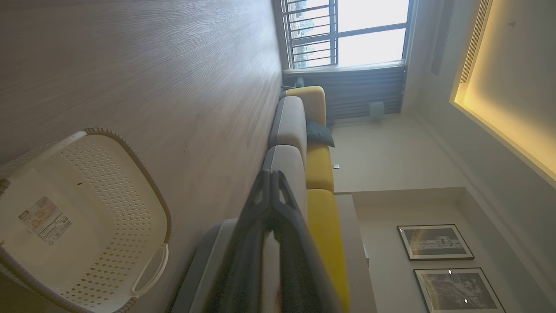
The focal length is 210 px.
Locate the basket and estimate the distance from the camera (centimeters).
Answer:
(109, 174), 42.8 centimeters

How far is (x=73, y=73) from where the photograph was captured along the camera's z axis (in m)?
0.440

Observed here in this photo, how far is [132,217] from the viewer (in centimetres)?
47.5

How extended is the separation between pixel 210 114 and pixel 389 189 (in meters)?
2.378

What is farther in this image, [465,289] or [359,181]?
[359,181]

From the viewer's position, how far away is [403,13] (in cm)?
359.0

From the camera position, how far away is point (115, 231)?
0.472m

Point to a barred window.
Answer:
(348, 31)

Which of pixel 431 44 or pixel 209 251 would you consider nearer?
pixel 209 251

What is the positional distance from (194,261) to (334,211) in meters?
1.545

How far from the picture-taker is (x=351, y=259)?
191.0cm

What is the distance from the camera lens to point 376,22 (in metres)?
3.674

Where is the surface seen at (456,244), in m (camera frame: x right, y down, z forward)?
(2.006, 1.054, 2.260)

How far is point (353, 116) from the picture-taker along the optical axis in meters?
4.157

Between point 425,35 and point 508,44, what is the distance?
4.425 ft

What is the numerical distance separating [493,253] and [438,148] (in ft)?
5.045

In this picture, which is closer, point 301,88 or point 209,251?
point 209,251

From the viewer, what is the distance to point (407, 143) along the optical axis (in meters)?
3.314

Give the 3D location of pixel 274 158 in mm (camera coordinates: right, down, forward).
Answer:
(-13, 72, 1839)
